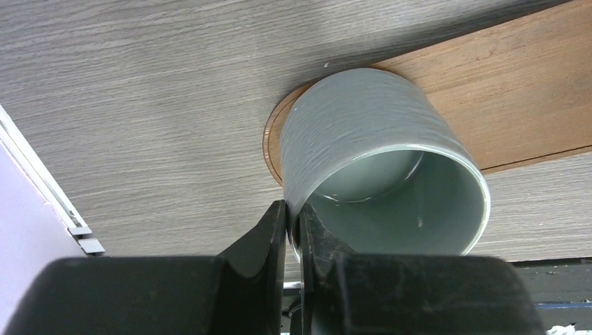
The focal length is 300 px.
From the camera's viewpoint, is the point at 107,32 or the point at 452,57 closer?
the point at 452,57

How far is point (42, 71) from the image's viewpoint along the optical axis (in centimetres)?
23.0

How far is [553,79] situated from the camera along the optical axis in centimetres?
18.0

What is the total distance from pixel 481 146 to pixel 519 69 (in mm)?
53

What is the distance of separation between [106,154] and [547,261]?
42.6 centimetres

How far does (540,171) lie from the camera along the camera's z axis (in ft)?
0.789

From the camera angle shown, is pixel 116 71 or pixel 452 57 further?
pixel 116 71

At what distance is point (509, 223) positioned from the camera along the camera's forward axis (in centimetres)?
27.0

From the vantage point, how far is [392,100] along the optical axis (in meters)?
0.138

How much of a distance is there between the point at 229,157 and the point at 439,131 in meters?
0.177

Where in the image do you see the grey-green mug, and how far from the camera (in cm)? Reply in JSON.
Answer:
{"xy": [364, 133], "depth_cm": 12.0}

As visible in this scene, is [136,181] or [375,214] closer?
[375,214]

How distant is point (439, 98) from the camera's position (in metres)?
0.190

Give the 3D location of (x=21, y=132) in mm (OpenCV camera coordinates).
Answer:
(-240, -31, 261)

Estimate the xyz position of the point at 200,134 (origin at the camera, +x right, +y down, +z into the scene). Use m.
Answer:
(-0.079, -0.028, 0.248)

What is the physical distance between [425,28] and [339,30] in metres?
0.055

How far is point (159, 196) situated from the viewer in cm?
28.6

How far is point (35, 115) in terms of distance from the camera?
250 millimetres
